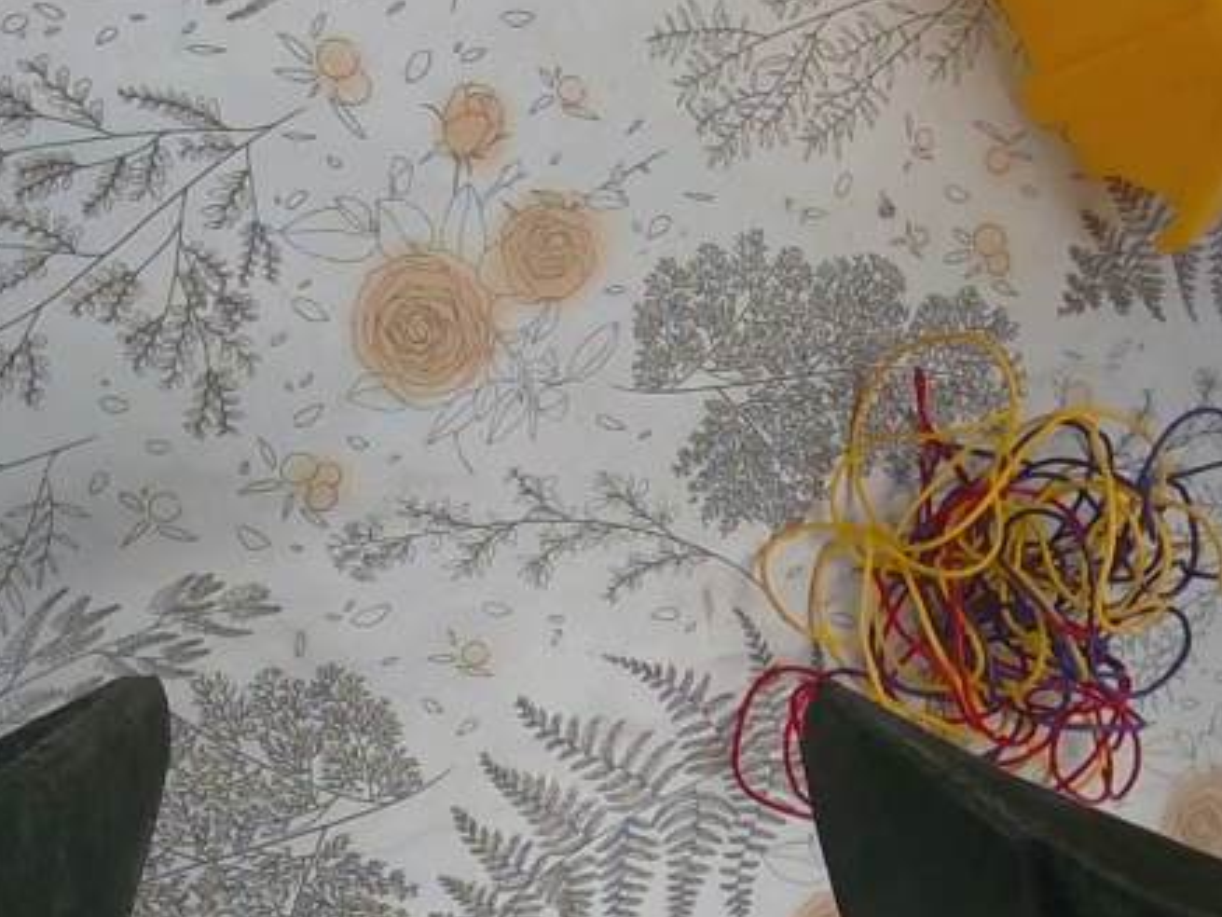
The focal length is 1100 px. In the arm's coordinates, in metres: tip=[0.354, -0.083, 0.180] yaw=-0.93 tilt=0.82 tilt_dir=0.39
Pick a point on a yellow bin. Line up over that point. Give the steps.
Yellow bin: pixel (1198, 29)
Going straight down, the gripper lands at: (345, 589)
Gap right in the image ≈ 0.201 m
Gap up in the image ≈ 0.142 m
Image right, in the arm's axes = (cos(yaw), sin(yaw)) = (cos(-0.93), sin(-0.93)) = (0.598, -0.802)
Image up, in the arm's axes = (-sin(yaw), cos(yaw)) = (0.802, 0.598)
Move = gap right × image right + gap up × image up = 0.201 × (0.598, -0.802) + 0.142 × (0.802, 0.598) = (0.234, -0.076) m
Goal = tip + move = (0.354, -0.083) + (0.234, -0.076) = (0.588, -0.159) m
Distance to move = √(0.234² + (-0.076)²) = 0.246 m
Lined up before moving (within 0.02 m)? 0.246 ≥ 0.02, so no
